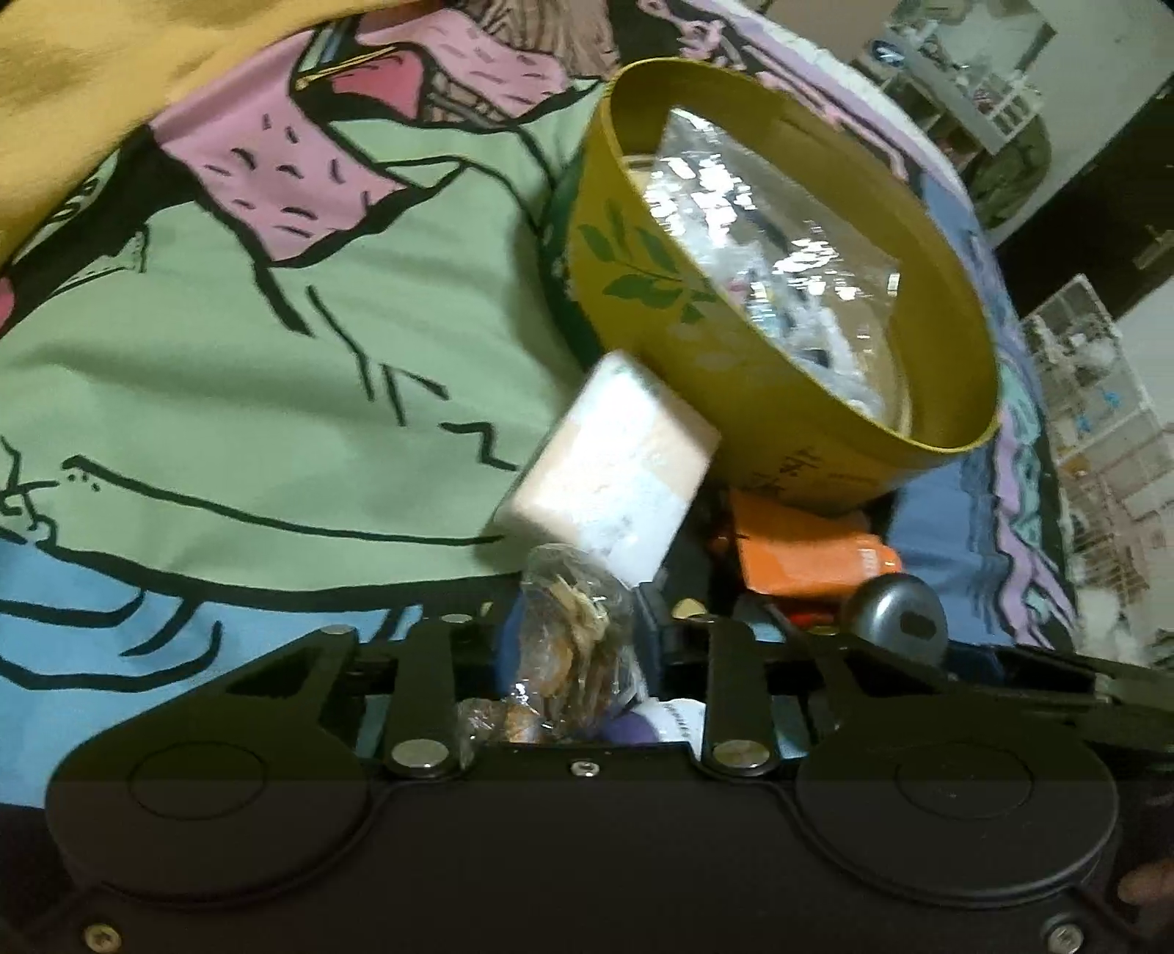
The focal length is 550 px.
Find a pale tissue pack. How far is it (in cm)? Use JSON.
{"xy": [613, 481], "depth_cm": 18.6}
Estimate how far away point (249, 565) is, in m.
0.151
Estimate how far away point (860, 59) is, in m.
1.557
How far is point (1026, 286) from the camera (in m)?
1.991
